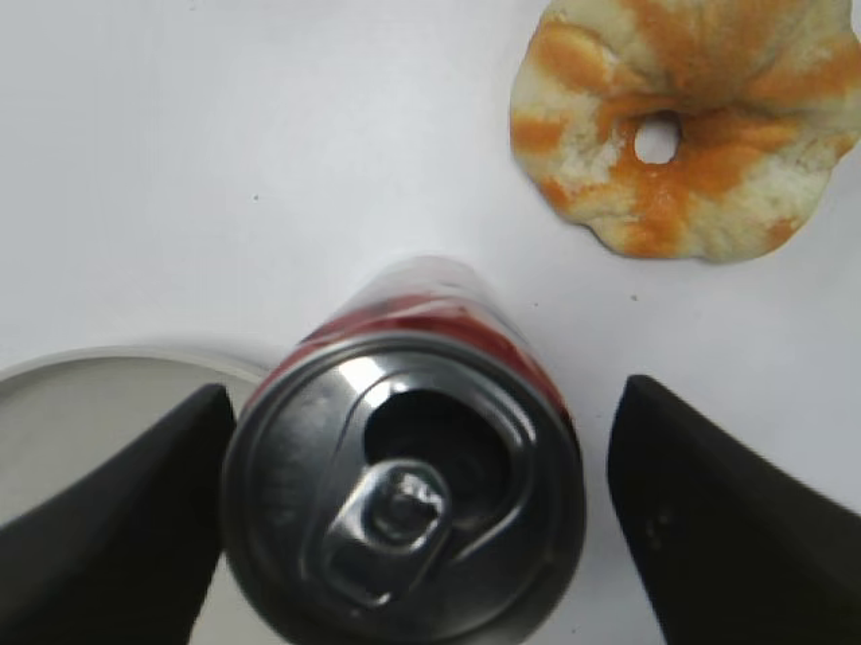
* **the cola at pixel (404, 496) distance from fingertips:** 0.033 m
